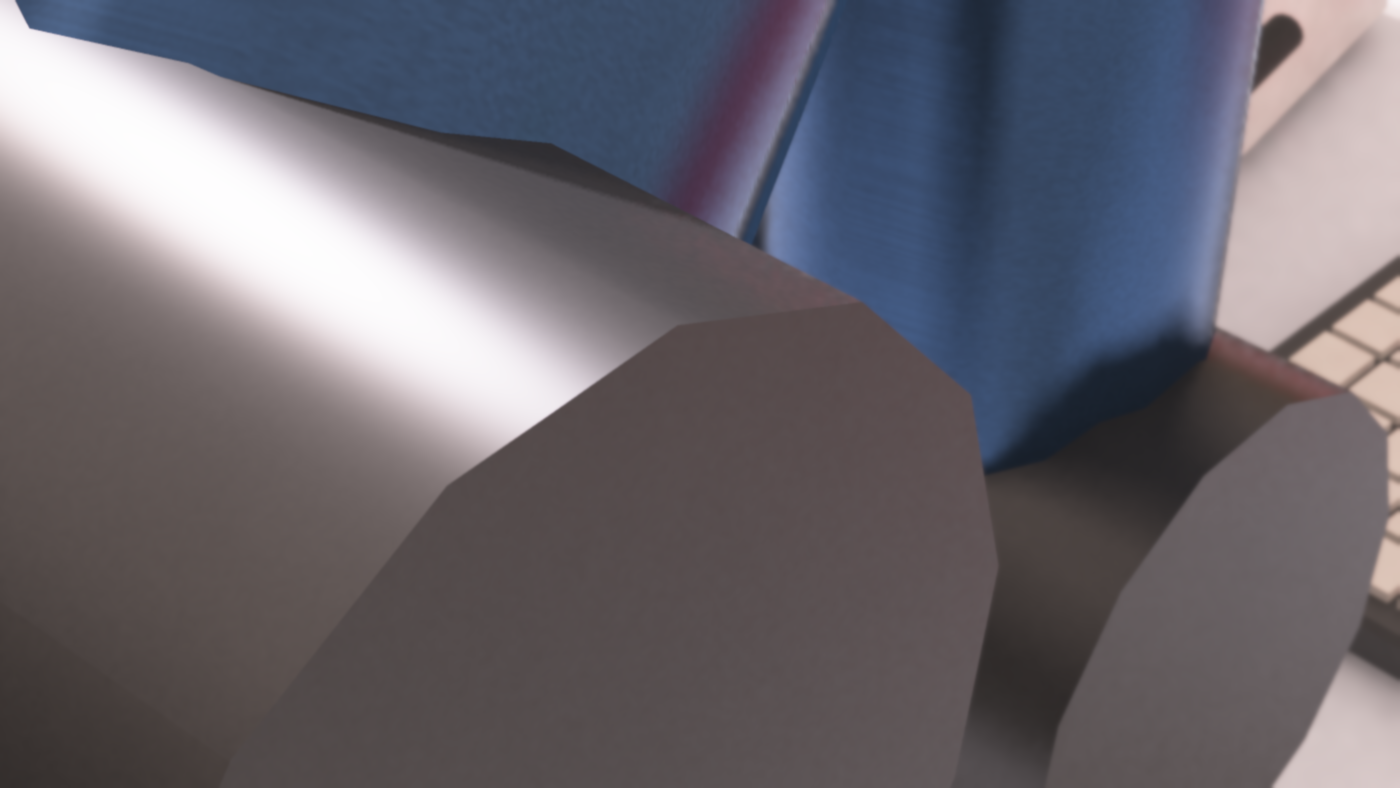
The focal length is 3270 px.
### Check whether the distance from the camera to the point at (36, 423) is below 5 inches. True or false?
False.

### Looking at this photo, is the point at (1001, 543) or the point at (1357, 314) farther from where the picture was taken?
The point at (1357, 314).

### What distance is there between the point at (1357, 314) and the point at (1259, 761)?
12.0 inches.

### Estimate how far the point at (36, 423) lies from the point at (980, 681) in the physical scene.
12.2 inches.

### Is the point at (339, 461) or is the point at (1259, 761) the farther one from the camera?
The point at (1259, 761).

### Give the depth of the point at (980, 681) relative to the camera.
21.1 inches.

